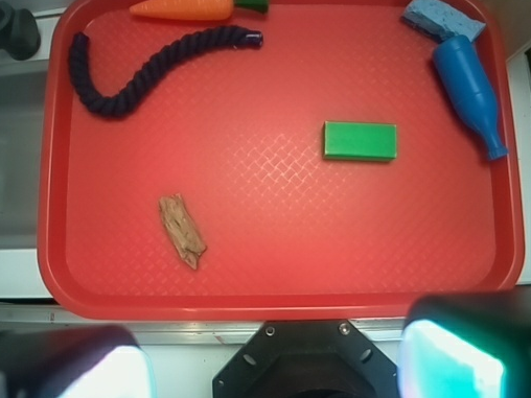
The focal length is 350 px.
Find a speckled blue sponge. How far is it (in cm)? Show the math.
Position in the image: (441, 16)
Edges: (410, 3), (475, 39)
Apparent size = √((475 - 410)² + (39 - 3)²) = 74 px
Physical size ≈ 6.6 cm
Depth = focal length × physical size / apparent size = 350 × 6.6 / 74 = 31.2 cm
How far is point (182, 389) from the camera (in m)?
0.287
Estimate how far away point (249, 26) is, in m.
0.315
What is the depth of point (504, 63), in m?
0.297
